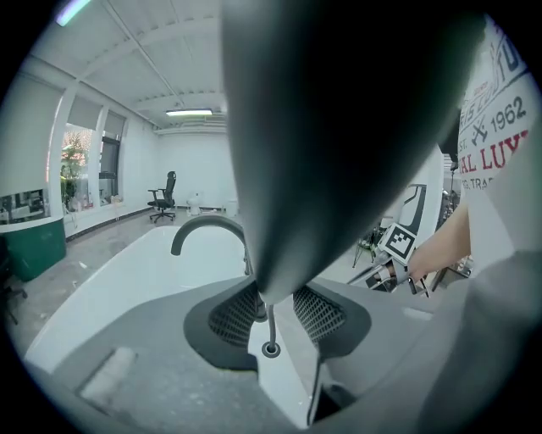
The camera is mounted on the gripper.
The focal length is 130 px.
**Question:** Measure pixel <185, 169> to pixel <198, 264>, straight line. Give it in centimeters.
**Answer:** About 385.5 cm

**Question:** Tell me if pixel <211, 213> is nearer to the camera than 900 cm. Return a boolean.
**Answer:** True

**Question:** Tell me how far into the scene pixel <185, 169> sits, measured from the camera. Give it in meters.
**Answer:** About 3.494 m

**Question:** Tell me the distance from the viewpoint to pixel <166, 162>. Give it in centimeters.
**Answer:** About 327.7 cm

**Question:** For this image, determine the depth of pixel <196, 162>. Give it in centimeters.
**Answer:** About 352.7 cm

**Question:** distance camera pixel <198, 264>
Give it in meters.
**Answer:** About 0.879 m

